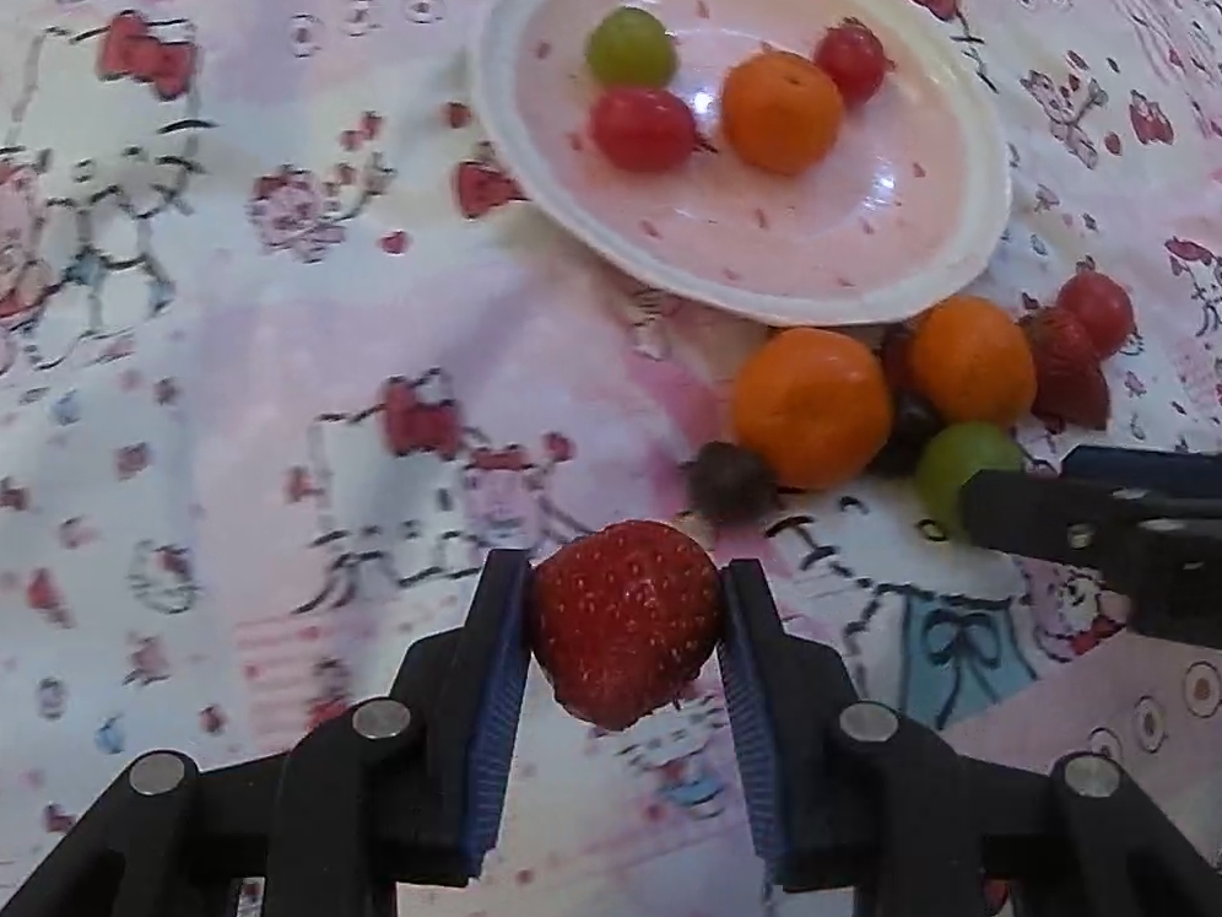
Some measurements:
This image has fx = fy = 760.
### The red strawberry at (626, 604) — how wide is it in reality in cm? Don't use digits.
Three centimetres

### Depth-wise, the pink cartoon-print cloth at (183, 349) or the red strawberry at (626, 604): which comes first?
The red strawberry

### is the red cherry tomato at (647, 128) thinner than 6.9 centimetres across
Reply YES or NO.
YES

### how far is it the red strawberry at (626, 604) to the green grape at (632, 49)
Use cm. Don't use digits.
Twenty centimetres

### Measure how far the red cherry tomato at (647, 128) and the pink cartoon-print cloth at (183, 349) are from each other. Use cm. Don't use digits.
Fifteen centimetres

